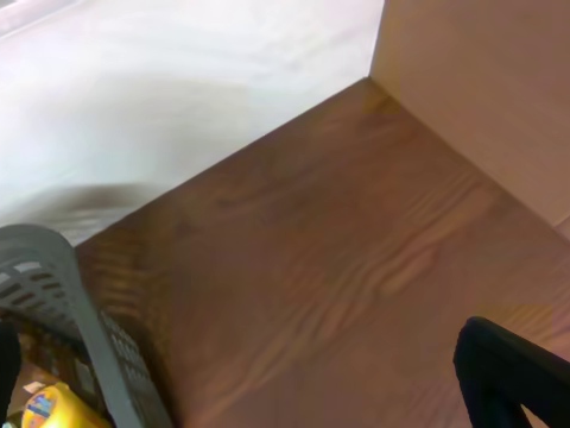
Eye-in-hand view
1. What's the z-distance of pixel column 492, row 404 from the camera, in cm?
9.0 cm
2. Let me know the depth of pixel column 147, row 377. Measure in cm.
48.9 cm
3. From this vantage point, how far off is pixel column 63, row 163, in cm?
50.3 cm
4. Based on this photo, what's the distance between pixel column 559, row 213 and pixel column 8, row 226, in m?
0.698 m
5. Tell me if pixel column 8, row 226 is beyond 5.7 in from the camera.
Yes
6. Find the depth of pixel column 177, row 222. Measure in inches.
25.4 in
